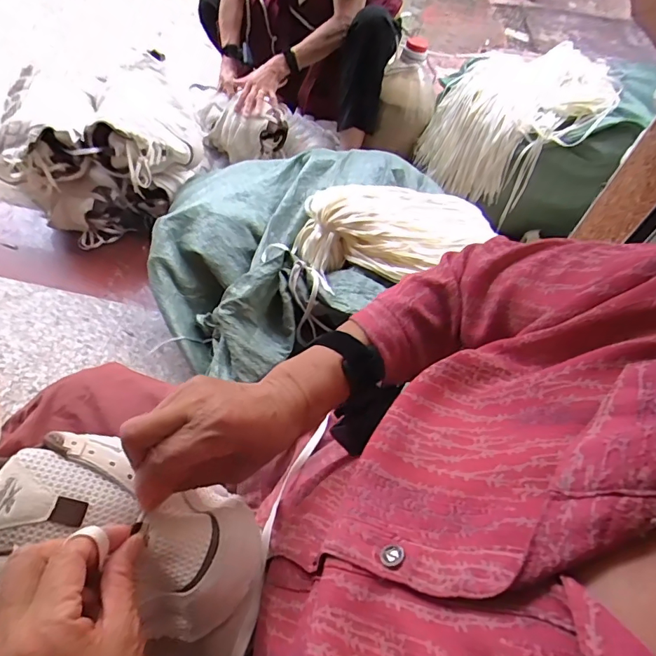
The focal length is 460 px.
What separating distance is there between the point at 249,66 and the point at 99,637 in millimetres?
1462

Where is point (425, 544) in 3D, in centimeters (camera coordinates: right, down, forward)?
(5.1, 11.2, 23.6)

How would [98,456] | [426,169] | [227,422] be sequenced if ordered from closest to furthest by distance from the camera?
[227,422]
[98,456]
[426,169]

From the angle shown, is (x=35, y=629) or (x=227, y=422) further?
(x=227, y=422)

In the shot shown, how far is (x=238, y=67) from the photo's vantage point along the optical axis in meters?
1.329

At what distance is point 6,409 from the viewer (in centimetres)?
86.6

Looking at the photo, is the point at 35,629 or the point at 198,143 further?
the point at 198,143

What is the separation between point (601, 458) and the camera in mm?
184

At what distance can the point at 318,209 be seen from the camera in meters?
0.837

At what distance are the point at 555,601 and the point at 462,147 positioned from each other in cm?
124.2

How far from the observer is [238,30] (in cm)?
136.4

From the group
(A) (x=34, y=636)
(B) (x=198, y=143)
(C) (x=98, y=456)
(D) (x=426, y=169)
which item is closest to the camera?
(A) (x=34, y=636)

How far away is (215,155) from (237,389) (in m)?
1.287

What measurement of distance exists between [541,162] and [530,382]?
107.8 centimetres

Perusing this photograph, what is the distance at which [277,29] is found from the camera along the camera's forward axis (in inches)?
59.61

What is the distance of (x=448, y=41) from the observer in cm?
244.6

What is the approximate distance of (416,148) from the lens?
52.72 inches

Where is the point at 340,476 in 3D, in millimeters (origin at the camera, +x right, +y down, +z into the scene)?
(9, 112, 344)

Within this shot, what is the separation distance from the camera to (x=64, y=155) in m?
0.954

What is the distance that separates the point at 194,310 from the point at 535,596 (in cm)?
82.6

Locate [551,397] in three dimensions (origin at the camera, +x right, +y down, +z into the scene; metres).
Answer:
(0.121, 0.037, 0.247)

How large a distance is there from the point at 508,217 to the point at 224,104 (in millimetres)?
867

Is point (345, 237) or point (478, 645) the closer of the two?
point (478, 645)
